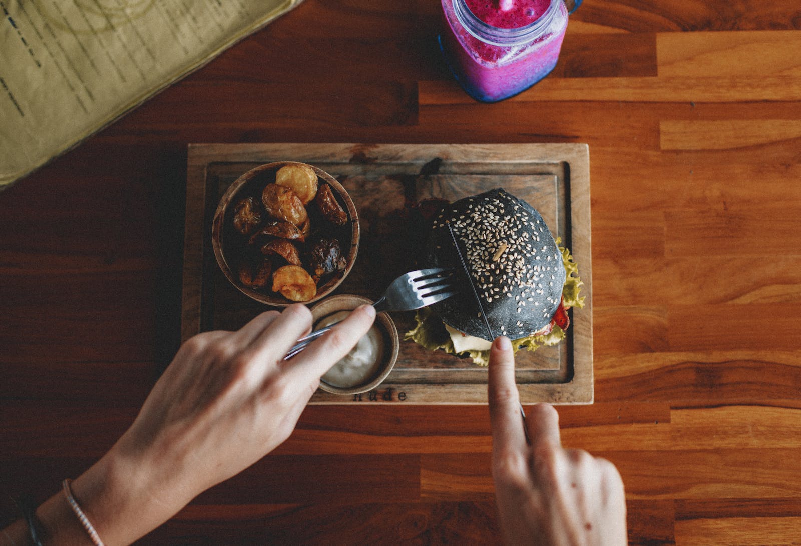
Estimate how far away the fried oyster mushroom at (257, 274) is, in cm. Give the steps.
Endpoints: (239, 272), (271, 273)
True size ≈ 2.6 cm
Apparent size = √((271 - 239)² + (273 - 272)²) = 32 px
Focal length ≈ 810 px
Distance from the camera = focal length · true size / apparent size = 810 · 2.6 / 32 = 65.8 cm
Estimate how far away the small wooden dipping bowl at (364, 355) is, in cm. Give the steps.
Endpoints: (355, 294), (355, 394)
True size ≈ 8.1 cm
Apparent size = 394 - 294 = 100 px
Distance from the camera = focal length · true size / apparent size = 810 · 8.1 / 100 = 65.6 cm
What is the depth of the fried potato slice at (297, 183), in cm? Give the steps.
Endpoints: (279, 169), (315, 196)
True size ≈ 3.6 cm
Apparent size = √((315 - 279)² + (196 - 169)²) = 45 px
Distance from the camera = focal length · true size / apparent size = 810 · 3.6 / 45 = 64.8 cm
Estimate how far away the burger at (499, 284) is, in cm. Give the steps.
Endpoints: (404, 337), (577, 265)
True size ≈ 14.7 cm
Apparent size = √((577 - 404)² + (337 - 265)²) = 187 px
Distance from the camera = focal length · true size / apparent size = 810 · 14.7 / 187 = 63.7 cm
